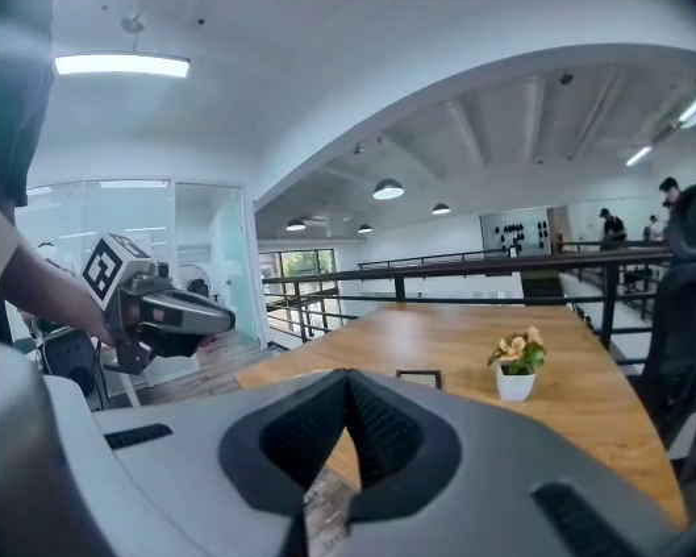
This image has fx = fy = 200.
> Depth to the point at column 262, row 289, please. A rough figure will do. Spell it out.
Nine feet
> Depth estimate for the point at column 205, row 138, please. A rough figure will do. Spell it out.
Six feet
> What distance separates the point at column 226, row 112 from the camera? A rough figure will do. Spell it out.
Seven feet
> Find the depth of the point at column 461, row 349. A rough figure will do. Spell it out.
Two feet
> Camera-to-point at column 482, row 113 range? A rough figure will do. Spell it out.
Eight feet
> Need to know the nearer one: the point at column 182, row 343 or the point at column 336, row 393.
The point at column 336, row 393
